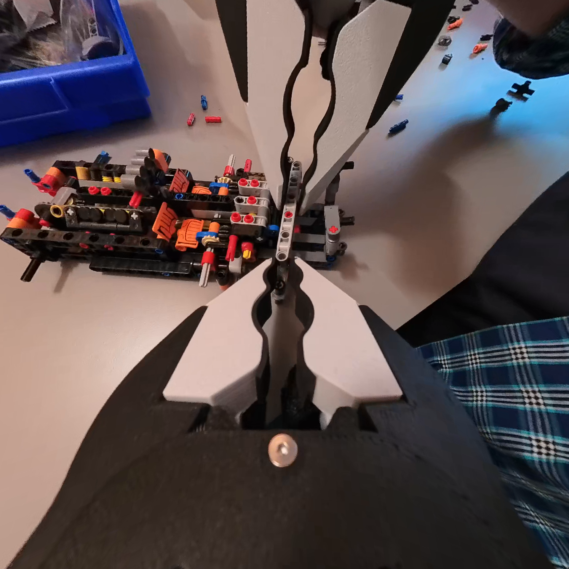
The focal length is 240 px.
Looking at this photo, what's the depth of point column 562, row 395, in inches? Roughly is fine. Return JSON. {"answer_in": 4}
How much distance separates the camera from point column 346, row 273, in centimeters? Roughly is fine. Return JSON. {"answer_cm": 18}
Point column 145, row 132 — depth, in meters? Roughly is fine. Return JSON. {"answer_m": 0.23}
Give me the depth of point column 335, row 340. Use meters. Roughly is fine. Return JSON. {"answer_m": 0.08}
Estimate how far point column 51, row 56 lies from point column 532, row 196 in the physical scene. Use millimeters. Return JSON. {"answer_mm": 451}
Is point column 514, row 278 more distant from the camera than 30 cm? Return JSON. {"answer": false}
